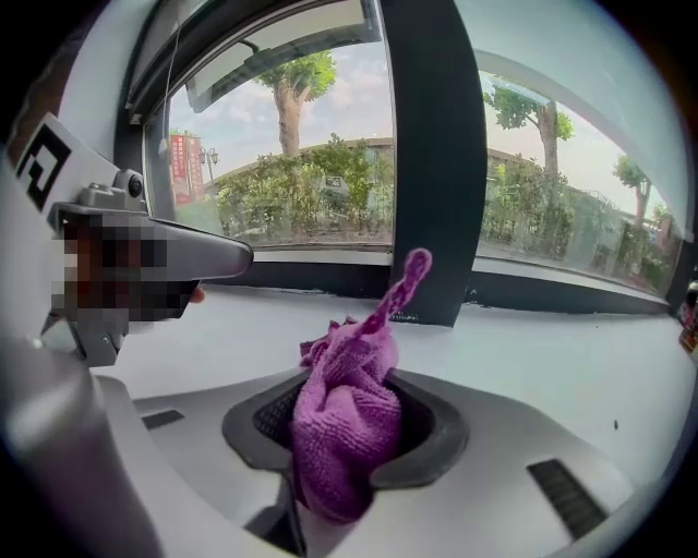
Operator: From where this photo was taken, how far away is the surface at (483, 327)? Round it. Tell me briefly.
Robot: 0.16 m, roughly.
Operator: Work out which of the surface at (470, 167) and the surface at (253, 168) is closer to the camera. Tell me briefly.
Robot: Pretty sure it's the surface at (470, 167).
Operator: How far back from the surface at (247, 374) is the surface at (485, 237) along the optical axis? Round it. Tell me briefly.
Robot: Roughly 0.09 m.
